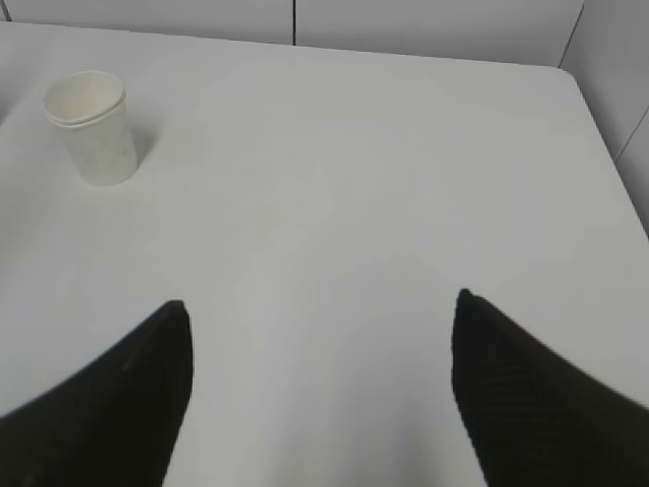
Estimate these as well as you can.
Longest side of the cup at pixel (92, 126) — how long (cm)? Round it.
Answer:
around 10 centimeters
